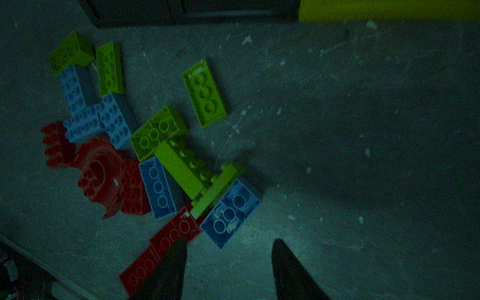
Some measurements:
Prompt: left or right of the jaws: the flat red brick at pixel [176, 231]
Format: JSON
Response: {"estimate": "left"}

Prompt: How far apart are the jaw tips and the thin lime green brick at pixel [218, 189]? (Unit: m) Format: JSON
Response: {"estimate_m": 0.065}

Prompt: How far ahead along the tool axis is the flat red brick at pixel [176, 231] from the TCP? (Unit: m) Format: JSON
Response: {"estimate_m": 0.066}

